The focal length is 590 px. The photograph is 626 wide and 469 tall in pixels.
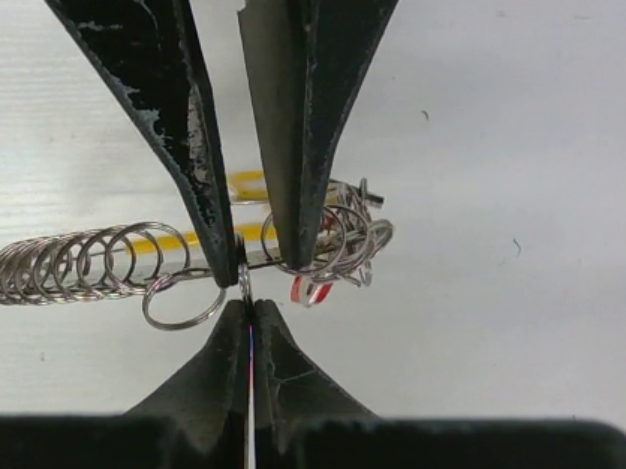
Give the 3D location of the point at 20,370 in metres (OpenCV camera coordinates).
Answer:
(-0.156, 0.072, 0.296)

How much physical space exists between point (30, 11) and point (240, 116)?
0.106 metres

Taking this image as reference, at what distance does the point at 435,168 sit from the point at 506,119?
0.046 metres

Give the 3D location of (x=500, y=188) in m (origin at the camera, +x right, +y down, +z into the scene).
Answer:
(0.101, -0.025, 0.327)

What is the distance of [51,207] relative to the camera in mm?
278

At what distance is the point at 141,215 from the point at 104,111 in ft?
0.175

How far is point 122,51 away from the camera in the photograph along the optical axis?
3.10 inches

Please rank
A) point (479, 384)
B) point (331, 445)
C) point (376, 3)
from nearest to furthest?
point (331, 445) < point (376, 3) < point (479, 384)

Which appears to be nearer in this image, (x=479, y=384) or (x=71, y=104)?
(x=71, y=104)

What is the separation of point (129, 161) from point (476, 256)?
195 mm

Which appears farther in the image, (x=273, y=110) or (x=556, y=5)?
(x=556, y=5)

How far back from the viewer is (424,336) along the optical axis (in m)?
0.341

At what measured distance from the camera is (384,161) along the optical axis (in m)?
0.308

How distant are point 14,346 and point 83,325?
3.8 cm

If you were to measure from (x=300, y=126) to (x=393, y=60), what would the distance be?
20.9 cm

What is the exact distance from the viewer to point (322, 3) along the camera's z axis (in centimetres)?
8.3

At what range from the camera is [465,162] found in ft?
1.044

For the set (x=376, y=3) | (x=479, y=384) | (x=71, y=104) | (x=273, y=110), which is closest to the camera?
(x=376, y=3)

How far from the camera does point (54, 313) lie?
0.292 meters

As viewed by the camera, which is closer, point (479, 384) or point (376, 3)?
point (376, 3)

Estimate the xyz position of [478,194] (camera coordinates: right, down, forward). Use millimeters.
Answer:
(89, -22, 325)

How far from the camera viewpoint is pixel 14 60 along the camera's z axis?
25.8cm

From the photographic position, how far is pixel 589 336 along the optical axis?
365 millimetres
